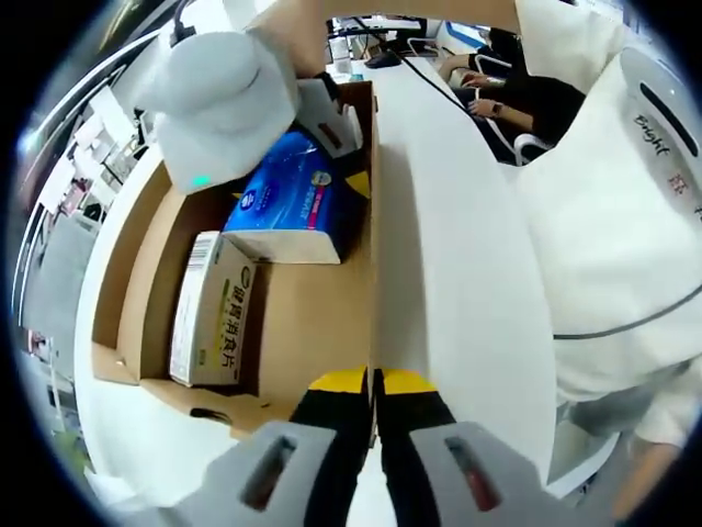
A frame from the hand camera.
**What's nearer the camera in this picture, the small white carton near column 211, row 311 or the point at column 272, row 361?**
The small white carton near column 211, row 311.

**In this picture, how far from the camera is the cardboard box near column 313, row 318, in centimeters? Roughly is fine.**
18 cm.

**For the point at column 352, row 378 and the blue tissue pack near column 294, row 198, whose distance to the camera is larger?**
The blue tissue pack near column 294, row 198.

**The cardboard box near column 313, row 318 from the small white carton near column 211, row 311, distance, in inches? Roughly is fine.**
3 in.

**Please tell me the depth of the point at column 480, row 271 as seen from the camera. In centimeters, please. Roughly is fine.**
19 cm.

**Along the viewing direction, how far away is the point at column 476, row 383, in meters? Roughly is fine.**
0.15 m.

